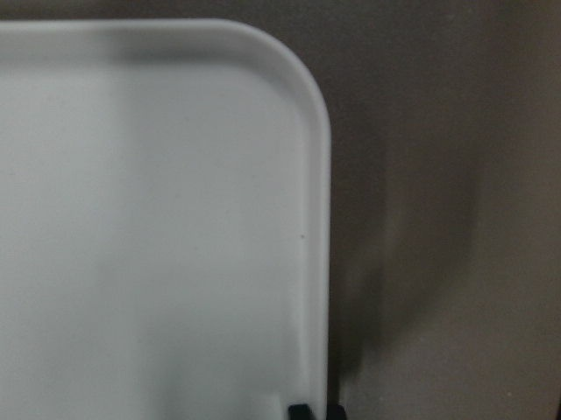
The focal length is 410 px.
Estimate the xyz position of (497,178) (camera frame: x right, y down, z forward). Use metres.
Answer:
(0.075, -0.010, 0.141)

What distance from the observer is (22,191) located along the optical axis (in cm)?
13.0

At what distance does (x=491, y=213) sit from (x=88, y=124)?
5.46 inches

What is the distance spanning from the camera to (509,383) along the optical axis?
158mm

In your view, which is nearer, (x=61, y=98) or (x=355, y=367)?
(x=61, y=98)

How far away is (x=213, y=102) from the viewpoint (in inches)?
5.05

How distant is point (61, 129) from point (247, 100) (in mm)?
59

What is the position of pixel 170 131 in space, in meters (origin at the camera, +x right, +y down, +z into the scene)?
(-0.035, -0.025, 0.129)

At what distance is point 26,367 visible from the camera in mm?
141

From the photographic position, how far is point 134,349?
14.1 centimetres

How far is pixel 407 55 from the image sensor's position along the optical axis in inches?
5.18

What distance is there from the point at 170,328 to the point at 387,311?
7.8 cm

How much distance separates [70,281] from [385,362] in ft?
0.382

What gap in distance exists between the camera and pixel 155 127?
0.128m

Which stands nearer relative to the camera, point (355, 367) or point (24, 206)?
point (24, 206)

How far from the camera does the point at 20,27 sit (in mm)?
121

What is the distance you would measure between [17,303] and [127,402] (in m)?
0.051

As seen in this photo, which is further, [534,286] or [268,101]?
[534,286]

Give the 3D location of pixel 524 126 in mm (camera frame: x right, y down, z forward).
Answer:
(83, -28, 138)

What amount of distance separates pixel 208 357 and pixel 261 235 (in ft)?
0.158

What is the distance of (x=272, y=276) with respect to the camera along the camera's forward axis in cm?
13.9
